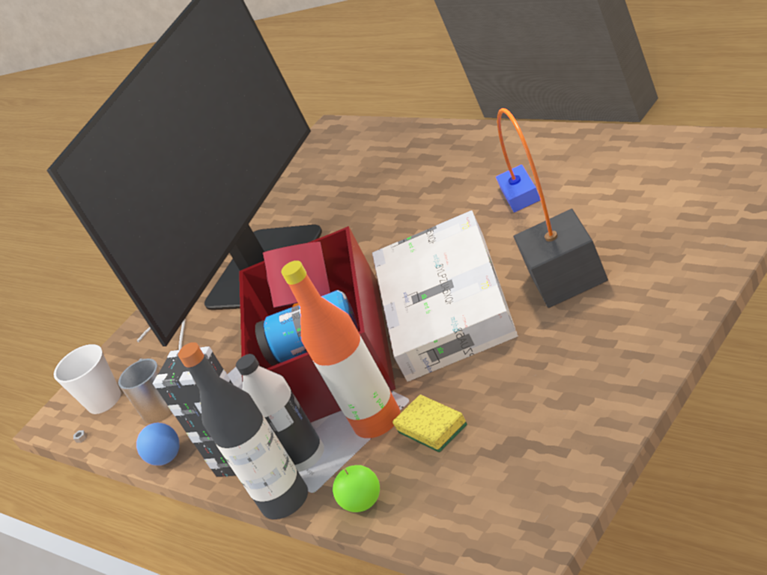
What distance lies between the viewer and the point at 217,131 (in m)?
2.407

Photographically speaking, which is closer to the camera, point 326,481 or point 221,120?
point 326,481

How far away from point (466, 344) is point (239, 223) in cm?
57.4

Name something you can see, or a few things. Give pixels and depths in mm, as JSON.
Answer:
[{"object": "bottle", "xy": [282, 412], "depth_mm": 1968}, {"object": "mug", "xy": [308, 261], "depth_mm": 2142}]

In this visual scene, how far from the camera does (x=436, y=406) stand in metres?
1.981

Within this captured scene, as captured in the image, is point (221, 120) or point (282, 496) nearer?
point (282, 496)

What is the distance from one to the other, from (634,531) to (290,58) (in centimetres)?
269.0

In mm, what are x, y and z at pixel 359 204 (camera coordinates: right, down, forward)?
(-45, -153, 2552)

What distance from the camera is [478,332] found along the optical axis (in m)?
2.055

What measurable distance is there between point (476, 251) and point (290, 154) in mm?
552

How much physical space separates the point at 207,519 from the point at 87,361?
78.7 cm

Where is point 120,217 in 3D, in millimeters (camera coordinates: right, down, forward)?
(-417, -111, 2188)

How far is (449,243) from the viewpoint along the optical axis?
87.98 inches

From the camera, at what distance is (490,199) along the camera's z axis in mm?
2388

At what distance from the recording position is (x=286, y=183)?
2.728 metres

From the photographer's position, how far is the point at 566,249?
2.046 metres

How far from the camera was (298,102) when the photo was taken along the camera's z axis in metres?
4.497

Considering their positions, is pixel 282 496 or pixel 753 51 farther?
pixel 753 51
